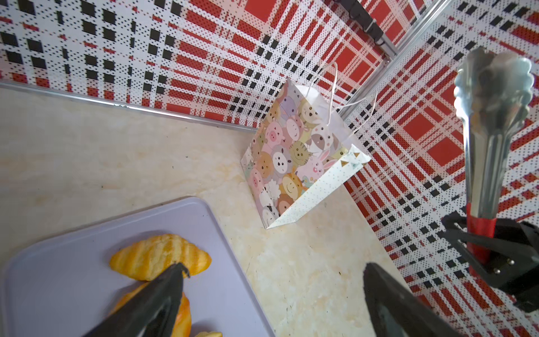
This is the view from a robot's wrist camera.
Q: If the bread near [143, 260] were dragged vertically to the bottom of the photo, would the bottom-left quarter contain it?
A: yes
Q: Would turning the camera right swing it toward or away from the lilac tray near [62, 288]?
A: away from
